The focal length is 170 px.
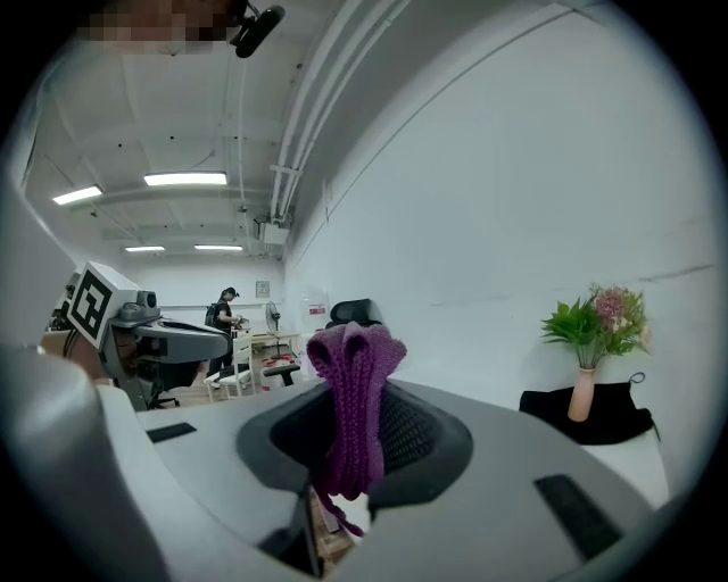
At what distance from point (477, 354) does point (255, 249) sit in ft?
17.342

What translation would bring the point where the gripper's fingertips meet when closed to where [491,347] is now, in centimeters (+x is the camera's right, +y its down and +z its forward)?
(46.5, 14.5, 40.2)

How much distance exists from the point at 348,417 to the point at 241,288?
214.16 inches

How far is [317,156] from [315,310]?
234.1 cm

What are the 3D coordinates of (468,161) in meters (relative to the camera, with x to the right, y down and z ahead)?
(0.436, -0.535, 0.543)

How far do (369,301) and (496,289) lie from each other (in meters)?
0.788

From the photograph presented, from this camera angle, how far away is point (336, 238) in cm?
165.1

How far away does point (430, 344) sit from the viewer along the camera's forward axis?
0.744 metres

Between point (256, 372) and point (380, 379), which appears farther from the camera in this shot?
point (256, 372)

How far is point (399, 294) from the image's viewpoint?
3.029ft

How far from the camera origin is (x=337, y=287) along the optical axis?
1.631 metres

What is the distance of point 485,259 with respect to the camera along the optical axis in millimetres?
535

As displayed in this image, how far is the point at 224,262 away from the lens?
4.154 meters

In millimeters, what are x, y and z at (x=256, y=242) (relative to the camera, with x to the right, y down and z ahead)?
(-2793, -1289, 4032)

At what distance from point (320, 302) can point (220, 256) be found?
176.68 inches

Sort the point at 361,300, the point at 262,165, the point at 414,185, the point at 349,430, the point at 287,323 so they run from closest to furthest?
the point at 349,430
the point at 414,185
the point at 361,300
the point at 262,165
the point at 287,323

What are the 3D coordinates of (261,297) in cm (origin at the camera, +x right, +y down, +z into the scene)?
(-289.7, 16.7, 450.2)

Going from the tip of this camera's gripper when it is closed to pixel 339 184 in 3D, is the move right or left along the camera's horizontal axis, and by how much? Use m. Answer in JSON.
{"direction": "left", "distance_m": 0.226}

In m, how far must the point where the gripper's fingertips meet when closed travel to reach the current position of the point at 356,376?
0.019

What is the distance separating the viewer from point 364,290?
122.8cm

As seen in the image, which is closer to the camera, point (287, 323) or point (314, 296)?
point (314, 296)

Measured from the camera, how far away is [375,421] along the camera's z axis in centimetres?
8.2

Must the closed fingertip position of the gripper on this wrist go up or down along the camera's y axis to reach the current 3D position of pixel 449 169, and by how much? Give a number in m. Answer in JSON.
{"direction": "up", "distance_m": 0.593}

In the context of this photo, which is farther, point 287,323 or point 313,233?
point 287,323

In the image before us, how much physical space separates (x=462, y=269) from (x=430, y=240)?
0.692ft

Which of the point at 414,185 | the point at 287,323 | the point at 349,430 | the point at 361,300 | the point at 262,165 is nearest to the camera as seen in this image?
the point at 349,430

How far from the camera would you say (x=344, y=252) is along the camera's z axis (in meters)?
1.498
